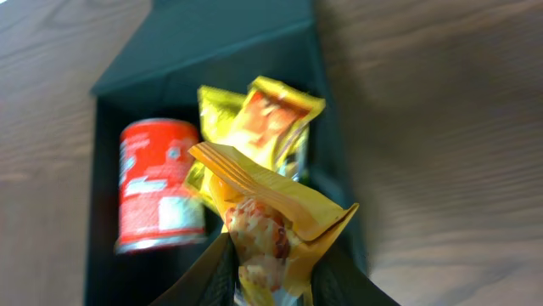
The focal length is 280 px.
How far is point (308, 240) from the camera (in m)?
0.074
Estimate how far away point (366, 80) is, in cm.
25.2
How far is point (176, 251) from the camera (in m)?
0.264
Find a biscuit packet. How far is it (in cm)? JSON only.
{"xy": [285, 223], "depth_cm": 8.0}
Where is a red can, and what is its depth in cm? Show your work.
Location: (161, 215)
Opposite edges: (155, 119), (160, 246)
Size in pixels = √((160 - 155)² + (246 - 119)²) = 127 px
Physical size ≈ 10.2 cm
Distance = focal length × physical size / size in pixels = 280 × 10.2 / 127 = 22.5 cm
